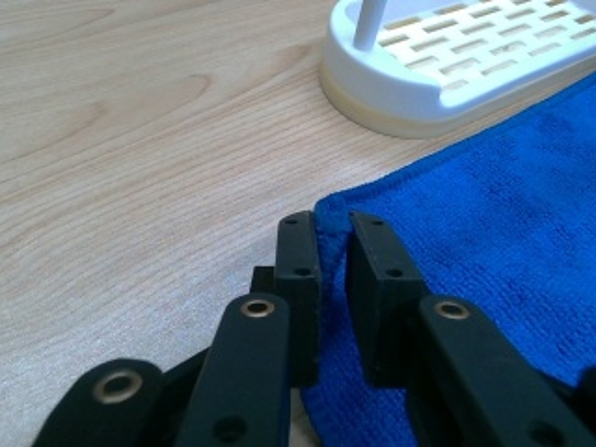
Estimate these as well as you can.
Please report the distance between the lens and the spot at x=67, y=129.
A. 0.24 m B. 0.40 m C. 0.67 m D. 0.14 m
D. 0.14 m

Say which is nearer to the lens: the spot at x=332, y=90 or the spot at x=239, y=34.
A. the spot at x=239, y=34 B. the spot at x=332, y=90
B. the spot at x=332, y=90

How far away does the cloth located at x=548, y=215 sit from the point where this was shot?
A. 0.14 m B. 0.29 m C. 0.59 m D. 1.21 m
A. 0.14 m

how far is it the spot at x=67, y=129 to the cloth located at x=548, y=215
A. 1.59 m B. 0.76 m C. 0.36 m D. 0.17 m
D. 0.17 m

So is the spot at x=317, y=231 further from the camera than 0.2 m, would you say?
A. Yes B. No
B. No

